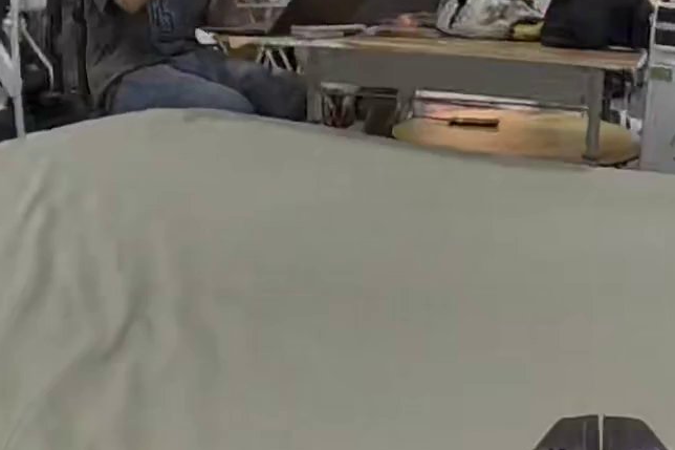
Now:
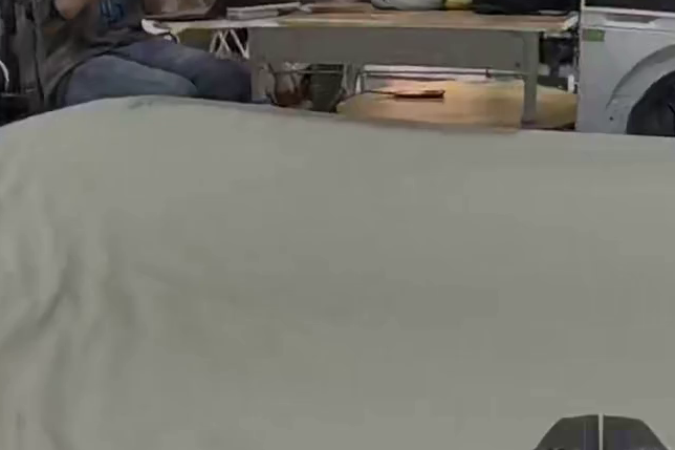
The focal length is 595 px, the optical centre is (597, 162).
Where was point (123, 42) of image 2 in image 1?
[177, 52]
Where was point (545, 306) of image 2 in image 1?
[657, 357]
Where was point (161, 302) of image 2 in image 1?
[246, 336]
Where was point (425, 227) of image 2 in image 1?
[517, 267]
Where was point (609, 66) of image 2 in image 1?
out of view
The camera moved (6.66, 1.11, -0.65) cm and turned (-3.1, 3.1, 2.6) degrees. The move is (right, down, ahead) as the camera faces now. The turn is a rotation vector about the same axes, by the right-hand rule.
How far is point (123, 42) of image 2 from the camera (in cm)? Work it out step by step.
In image 1: (177, 52)
Lens distortion: too large to triangulate
Estimated depth ≈ 120.3 cm
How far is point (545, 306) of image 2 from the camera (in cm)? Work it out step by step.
In image 1: (657, 357)
Lens distortion: too large to triangulate
Estimated depth ≈ 44.4 cm
